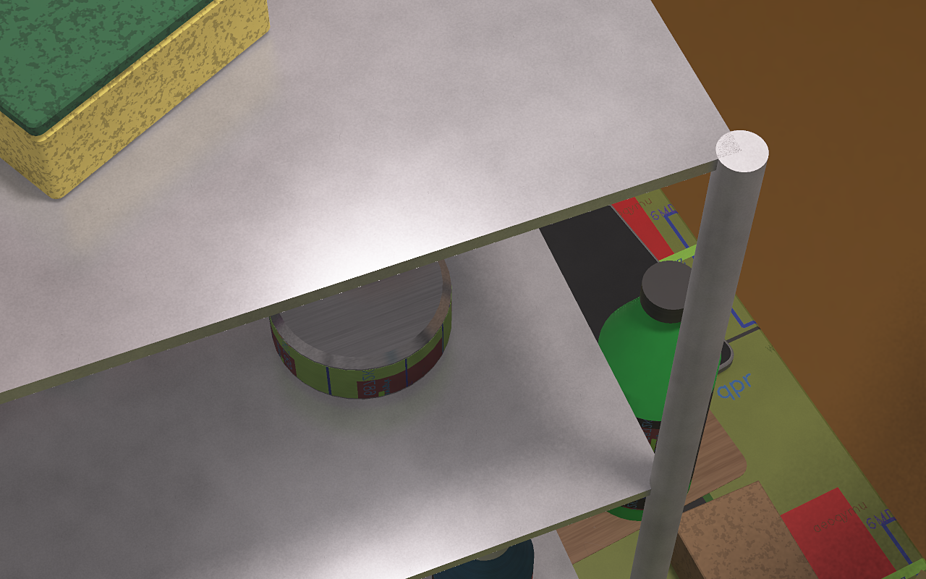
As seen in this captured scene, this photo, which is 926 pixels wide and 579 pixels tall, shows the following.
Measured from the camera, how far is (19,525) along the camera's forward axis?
0.787m

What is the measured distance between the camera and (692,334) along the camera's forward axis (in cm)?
68.1

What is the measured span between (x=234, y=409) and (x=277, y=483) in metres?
0.044

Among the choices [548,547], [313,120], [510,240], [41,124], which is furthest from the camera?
[548,547]

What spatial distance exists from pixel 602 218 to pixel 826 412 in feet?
3.077

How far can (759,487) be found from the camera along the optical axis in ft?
3.374

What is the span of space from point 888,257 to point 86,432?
59.35 inches

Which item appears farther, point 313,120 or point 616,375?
point 616,375

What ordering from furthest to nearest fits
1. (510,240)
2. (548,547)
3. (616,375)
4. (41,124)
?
1. (548,547)
2. (616,375)
3. (510,240)
4. (41,124)

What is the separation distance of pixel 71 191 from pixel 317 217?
0.269 ft

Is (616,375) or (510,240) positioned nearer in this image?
(510,240)

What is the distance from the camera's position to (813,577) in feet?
3.275

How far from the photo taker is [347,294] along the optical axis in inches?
31.97

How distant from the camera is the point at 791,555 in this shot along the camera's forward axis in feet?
3.298

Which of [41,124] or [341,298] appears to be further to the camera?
[341,298]

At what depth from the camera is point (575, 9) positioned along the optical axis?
0.630 metres

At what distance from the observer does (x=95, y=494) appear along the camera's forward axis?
795 mm

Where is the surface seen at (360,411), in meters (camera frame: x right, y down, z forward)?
(-0.047, 0.056, 0.819)

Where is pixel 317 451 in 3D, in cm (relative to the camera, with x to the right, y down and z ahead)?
(-6.6, 7.3, 80.8)

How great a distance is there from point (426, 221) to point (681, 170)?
87mm

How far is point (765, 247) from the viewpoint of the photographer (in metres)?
2.158

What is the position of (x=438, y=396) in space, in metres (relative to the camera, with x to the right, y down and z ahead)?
(-0.011, 0.049, 0.823)

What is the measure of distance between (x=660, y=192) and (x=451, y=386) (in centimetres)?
41.0
